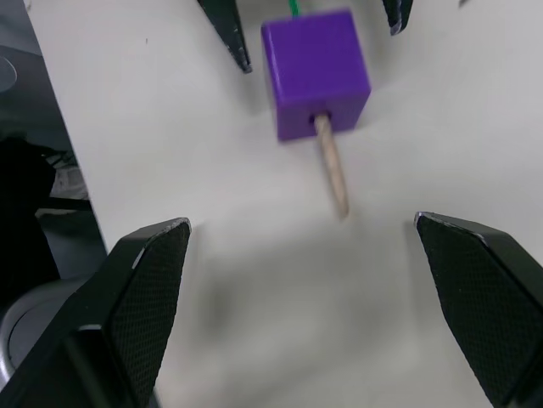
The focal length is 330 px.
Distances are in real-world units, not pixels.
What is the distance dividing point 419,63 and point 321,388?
11.7 cm

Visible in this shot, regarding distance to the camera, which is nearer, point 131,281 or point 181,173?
point 131,281

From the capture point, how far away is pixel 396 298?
105mm

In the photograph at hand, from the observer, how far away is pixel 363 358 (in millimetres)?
103

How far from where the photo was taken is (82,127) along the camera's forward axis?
0.422ft

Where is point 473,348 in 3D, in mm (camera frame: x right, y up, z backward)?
(46, -33, -74)

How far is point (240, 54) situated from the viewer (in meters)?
0.097

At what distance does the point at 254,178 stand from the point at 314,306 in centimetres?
4.8

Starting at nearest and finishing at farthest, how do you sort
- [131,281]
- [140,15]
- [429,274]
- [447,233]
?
[131,281] < [447,233] < [429,274] < [140,15]

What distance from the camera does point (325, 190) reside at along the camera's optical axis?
115mm

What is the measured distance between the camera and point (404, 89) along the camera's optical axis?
121 mm

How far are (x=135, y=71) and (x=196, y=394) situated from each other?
11.9cm

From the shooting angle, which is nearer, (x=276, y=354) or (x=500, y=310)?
(x=500, y=310)

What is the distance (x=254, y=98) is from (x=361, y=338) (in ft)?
0.300

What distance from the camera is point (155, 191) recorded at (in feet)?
0.393

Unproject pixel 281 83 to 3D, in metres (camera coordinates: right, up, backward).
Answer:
(0.003, 0.034, -0.096)

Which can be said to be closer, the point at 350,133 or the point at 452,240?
the point at 452,240

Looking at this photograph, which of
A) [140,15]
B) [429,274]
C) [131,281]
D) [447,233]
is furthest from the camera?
[140,15]

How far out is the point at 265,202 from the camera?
115mm

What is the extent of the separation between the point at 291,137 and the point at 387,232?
0.046m

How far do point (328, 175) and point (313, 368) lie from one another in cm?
6.2

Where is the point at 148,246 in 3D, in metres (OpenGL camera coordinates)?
(-0.027, -0.010, -0.072)

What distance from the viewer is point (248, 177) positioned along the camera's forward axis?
0.118 meters
